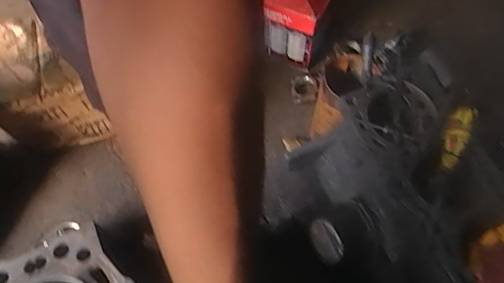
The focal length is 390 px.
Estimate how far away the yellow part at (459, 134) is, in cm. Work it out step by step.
Opposite edges: (465, 106), (446, 169)
True size ≈ 7.9 cm
Apparent size = √((465 − 446)² + (169 − 106)²) = 66 px
Depth = focal length × true size ÷ apparent size = 390 × 7.9 ÷ 66 = 46.7 cm
